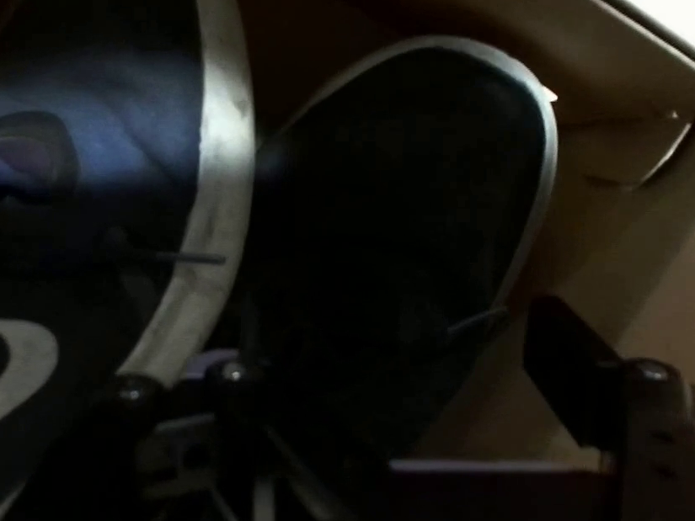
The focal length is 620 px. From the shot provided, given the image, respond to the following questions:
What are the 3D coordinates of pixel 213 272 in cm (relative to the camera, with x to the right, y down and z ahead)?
(-4.0, 0.4, 18.2)

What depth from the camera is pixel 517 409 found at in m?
0.21

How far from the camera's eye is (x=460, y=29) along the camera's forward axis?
0.718 ft

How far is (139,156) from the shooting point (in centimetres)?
18.4

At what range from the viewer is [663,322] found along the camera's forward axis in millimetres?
173

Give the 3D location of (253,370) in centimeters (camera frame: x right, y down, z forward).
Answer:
(-1.9, 2.2, 12.1)

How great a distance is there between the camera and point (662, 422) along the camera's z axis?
10.3 cm

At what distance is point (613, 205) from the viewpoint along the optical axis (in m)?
0.22

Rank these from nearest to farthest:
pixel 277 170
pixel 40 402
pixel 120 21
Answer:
pixel 40 402
pixel 120 21
pixel 277 170

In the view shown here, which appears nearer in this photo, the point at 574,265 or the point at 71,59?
the point at 71,59

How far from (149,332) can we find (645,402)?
12.6cm

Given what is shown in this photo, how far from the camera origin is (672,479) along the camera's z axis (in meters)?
0.09

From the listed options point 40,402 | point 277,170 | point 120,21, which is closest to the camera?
point 40,402

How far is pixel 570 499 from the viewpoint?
0.09 m

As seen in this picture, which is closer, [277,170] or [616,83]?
[616,83]

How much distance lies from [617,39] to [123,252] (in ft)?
0.48

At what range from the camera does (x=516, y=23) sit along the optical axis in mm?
190

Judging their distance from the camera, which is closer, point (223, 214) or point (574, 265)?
point (223, 214)

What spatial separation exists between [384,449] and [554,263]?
95mm

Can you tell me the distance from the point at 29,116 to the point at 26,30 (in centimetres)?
3.3

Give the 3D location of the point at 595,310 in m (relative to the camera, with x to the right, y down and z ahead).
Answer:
(0.075, 0.015, 0.197)

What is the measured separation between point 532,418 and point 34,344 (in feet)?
0.49

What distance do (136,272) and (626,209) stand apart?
0.16 metres
